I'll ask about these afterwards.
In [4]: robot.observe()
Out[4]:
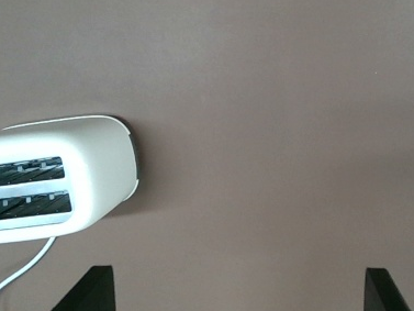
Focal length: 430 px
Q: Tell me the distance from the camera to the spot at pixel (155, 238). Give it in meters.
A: 0.699
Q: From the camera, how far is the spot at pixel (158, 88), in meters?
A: 0.648
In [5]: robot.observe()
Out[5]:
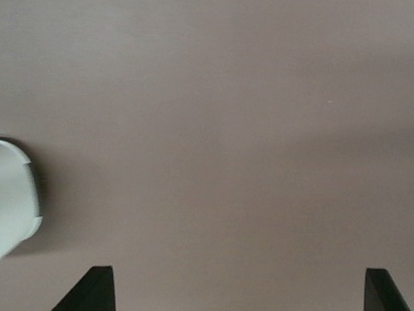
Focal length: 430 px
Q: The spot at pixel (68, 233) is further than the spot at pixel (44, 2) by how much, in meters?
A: 0.078
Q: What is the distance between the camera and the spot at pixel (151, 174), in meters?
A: 0.551
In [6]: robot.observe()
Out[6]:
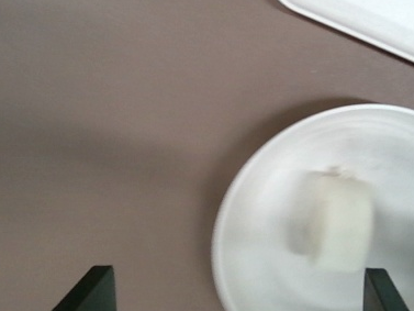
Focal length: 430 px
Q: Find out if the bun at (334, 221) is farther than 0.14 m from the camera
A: yes
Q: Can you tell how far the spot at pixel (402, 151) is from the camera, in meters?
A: 0.279
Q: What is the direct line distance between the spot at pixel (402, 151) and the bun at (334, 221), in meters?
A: 0.069
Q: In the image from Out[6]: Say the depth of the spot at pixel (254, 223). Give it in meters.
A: 0.298
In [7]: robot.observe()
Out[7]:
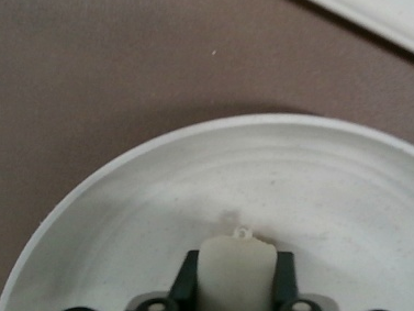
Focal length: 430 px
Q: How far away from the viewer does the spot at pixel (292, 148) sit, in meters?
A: 0.150
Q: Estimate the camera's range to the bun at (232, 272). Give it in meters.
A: 0.137
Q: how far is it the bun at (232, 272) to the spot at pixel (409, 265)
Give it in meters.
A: 0.073
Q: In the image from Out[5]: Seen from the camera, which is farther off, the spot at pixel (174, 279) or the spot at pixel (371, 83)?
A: spot at pixel (174, 279)
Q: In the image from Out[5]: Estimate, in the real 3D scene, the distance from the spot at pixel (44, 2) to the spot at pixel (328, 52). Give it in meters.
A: 0.335
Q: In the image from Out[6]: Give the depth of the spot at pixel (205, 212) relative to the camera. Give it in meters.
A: 0.303
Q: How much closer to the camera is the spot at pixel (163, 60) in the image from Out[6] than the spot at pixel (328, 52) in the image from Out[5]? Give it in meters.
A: 0.209
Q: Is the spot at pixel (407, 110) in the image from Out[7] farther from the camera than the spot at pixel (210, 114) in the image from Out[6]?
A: no
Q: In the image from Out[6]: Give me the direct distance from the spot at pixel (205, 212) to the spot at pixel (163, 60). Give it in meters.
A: 0.108
